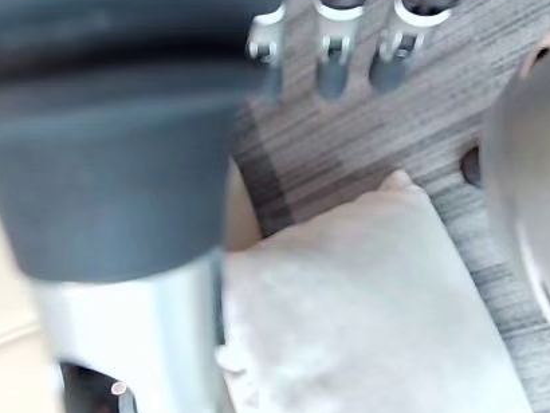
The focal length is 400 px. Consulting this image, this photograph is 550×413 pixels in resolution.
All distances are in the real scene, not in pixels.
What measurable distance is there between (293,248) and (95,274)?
332mm

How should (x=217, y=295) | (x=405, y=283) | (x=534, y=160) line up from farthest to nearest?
(x=405, y=283)
(x=534, y=160)
(x=217, y=295)

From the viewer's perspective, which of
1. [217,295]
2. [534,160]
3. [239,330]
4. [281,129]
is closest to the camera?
[217,295]

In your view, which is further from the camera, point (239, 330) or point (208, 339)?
point (239, 330)

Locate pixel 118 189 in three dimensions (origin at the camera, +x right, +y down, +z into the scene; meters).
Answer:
(-0.019, -0.002, 0.049)

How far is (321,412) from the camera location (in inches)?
13.02

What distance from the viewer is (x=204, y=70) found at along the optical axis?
4.7cm

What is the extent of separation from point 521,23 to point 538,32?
2.5 cm

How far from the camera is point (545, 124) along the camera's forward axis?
14.1 cm

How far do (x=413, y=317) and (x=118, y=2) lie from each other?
0.430 m

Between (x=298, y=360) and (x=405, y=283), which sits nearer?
(x=298, y=360)

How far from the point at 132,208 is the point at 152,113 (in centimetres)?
1.3

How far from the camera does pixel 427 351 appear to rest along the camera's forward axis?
1.349 ft

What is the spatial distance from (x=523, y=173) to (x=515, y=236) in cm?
2.6

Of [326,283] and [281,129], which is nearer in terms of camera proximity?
[326,283]

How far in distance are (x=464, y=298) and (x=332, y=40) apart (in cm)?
43.0

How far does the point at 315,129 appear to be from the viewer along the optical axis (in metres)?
0.645

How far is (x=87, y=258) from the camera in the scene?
0.053m

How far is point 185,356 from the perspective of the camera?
74 mm

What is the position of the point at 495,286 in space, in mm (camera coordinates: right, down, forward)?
(290, 104, 544)

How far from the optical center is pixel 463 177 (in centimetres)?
55.7

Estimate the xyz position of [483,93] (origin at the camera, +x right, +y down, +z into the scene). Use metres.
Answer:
(0.280, -0.153, 0.544)

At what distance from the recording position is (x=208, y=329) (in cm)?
8.0
